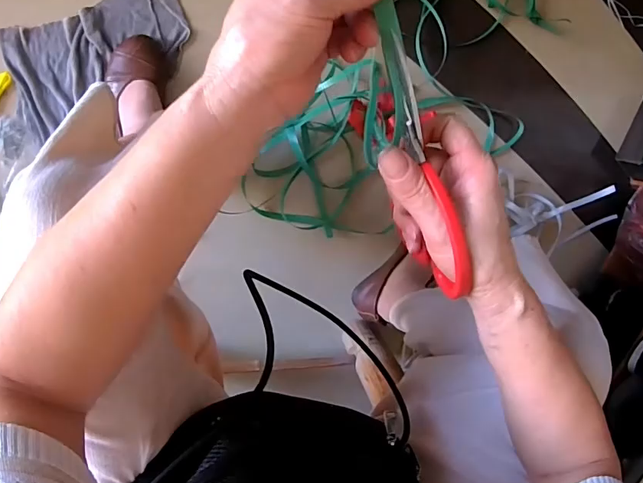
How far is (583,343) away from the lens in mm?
372

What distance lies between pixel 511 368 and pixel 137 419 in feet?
0.87

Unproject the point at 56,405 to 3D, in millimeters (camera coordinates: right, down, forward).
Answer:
(-138, 88, 209)

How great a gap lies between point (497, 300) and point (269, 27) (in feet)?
0.66

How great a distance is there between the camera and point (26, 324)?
197 millimetres

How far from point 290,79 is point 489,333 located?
8.08 inches

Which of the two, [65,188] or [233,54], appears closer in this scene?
[233,54]

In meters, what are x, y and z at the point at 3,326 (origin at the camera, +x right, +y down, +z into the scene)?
(-0.160, 0.045, 0.197)

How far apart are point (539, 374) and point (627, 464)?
0.75m

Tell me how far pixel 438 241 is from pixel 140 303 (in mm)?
164

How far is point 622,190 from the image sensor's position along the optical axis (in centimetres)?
86.8

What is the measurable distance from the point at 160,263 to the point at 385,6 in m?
0.18

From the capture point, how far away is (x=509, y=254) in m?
0.27

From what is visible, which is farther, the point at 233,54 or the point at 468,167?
the point at 468,167

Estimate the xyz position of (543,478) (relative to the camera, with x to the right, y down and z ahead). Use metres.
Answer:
(0.178, 0.186, 0.309)

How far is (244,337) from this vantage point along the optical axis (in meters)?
0.79

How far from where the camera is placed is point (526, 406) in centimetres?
30.1

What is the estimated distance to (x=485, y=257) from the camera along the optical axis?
10.29 inches

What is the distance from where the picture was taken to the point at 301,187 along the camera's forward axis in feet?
2.35

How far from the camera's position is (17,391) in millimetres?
194
